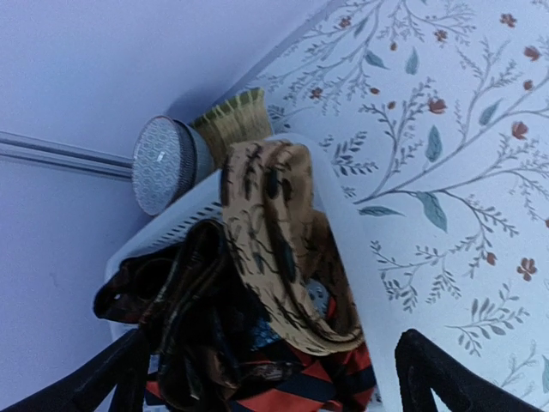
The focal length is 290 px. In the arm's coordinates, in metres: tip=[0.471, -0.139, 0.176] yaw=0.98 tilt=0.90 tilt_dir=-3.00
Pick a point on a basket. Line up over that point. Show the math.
Basket: pixel (199, 205)
Where the gripper would land: (402, 292)
Error right in the picture ~ -0.130 m
Error up in the picture ~ 0.073 m
Picture right, in the arm's axes = (cos(yaw), sin(yaw)) = (cos(0.98), sin(0.98)) = (0.557, 0.830)
Picture up, in the arm's axes = (-sin(yaw), cos(yaw)) = (-0.830, 0.557)
Move = error right * picture right + error up * picture up = -0.130 * (0.557, 0.830) + 0.073 * (-0.830, 0.557) = (-0.133, -0.067) m
Target = tip + move = (0.471, -0.139) + (-0.133, -0.067) = (0.338, -0.206) m
Distance to move = sqrt((-0.133)**2 + (-0.067)**2) = 0.149 m
Lined up already (within 0.02 m)? 0.149 >= 0.02, so no
